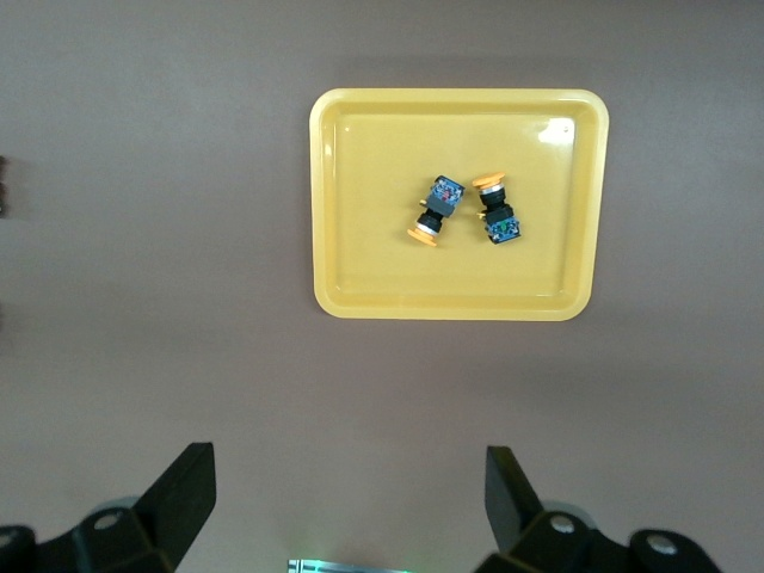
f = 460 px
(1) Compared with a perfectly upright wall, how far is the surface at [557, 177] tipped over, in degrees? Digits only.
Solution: 89
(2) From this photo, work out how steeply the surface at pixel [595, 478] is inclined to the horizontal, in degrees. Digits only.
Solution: 0
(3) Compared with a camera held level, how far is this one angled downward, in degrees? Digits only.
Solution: 77
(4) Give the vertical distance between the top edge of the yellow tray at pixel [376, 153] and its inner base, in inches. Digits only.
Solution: 1
